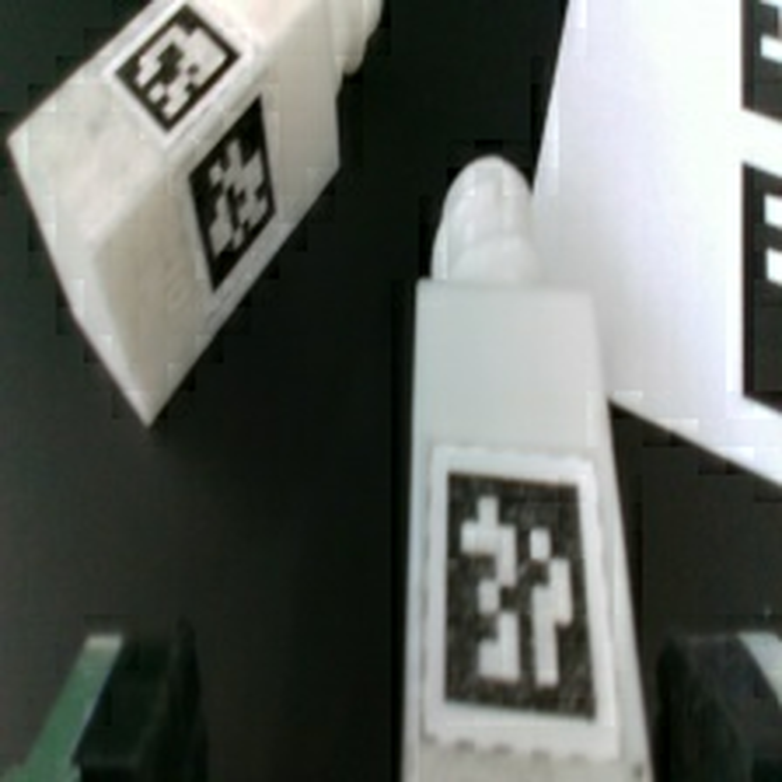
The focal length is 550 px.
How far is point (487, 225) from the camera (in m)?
0.12
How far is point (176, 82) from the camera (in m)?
0.12
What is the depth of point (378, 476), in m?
0.12
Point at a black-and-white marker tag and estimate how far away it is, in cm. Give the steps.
Pixel: (518, 609)
Opposite edges: (427, 602), (605, 602)
Size in pixels = 605 - 427 = 178 px
Physical size ≈ 2.4 cm
Distance from the camera = focal length · physical size / size in pixels = 550 · 2.4 / 178 = 7.4 cm
